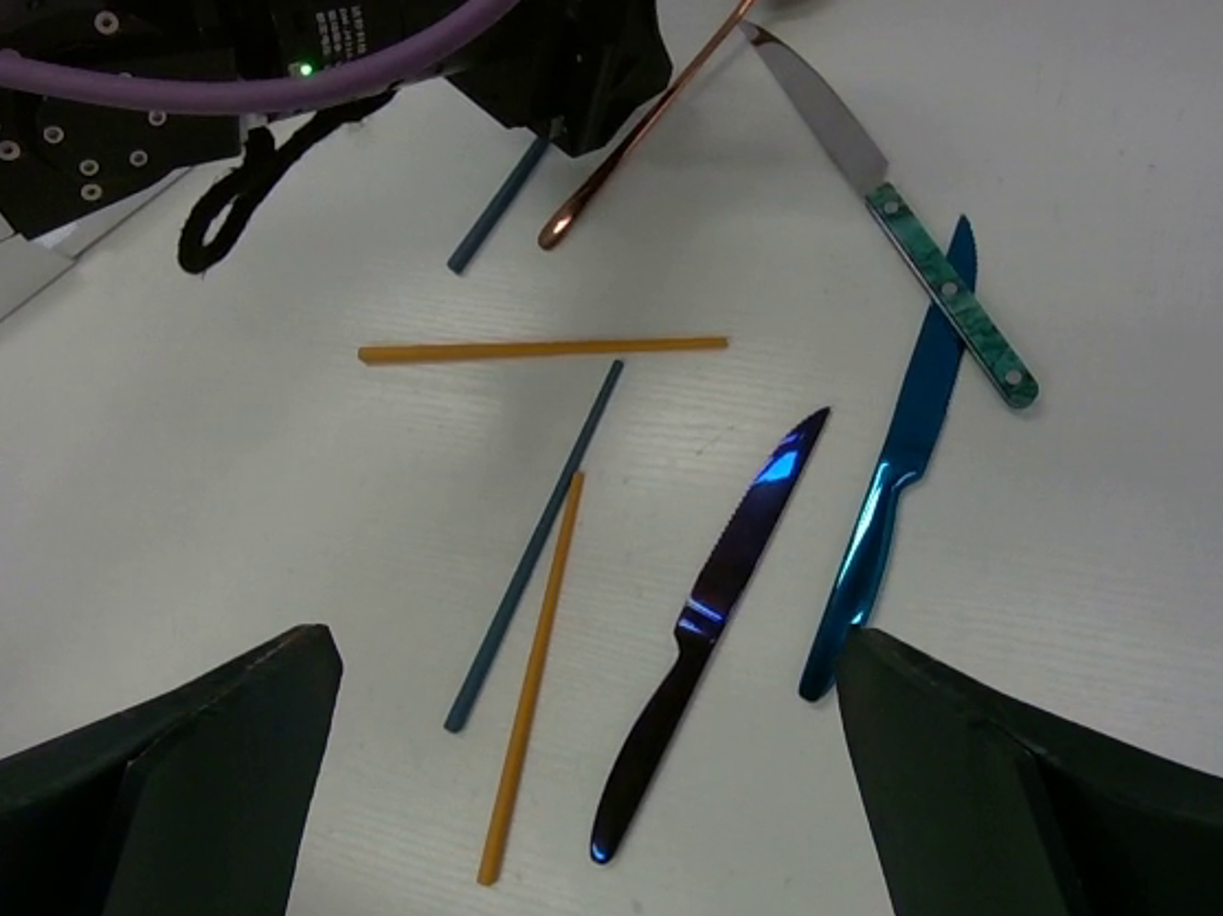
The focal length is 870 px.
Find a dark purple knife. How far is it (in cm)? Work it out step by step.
Pixel: (743, 543)
Edge pixels: (591, 852), (797, 427)
Size in pixels = sqrt((797 - 591)^2 + (852 - 427)^2) = 472 px
Actual size ≈ 20.0 cm
Depth = focal length * actual size / size in pixels = 870 * 20.0 / 472 = 36.9 cm
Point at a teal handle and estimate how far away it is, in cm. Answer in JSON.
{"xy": [1011, 374], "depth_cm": 33.8}
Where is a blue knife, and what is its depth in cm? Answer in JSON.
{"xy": [927, 385], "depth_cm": 35.6}
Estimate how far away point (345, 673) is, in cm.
41.8
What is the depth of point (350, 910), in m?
0.40
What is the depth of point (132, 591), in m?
0.47
